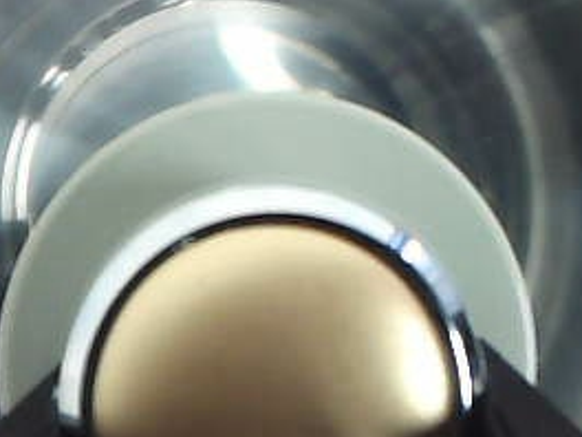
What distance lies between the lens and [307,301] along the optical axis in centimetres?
10.8

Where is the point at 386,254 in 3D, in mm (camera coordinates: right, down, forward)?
(11, 4, 110)

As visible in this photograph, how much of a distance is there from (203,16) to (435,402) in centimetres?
21.3

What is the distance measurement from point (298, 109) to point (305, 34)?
185 millimetres

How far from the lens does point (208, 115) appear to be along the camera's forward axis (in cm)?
13.3

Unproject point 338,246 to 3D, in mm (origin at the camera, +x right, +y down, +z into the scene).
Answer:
(5, 3, 109)

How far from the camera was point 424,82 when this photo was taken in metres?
0.298

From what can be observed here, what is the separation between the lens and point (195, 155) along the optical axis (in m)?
0.132

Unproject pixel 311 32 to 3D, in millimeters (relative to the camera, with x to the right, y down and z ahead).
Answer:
(7, -59, 312)

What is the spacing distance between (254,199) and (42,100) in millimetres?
200

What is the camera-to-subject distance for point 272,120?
0.132 metres

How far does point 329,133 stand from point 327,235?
27 millimetres

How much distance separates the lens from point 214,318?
107mm

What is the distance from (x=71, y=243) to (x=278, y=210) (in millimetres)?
36

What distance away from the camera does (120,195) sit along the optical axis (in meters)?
0.132

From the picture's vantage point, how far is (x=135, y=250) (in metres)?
0.109

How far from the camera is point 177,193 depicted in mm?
131
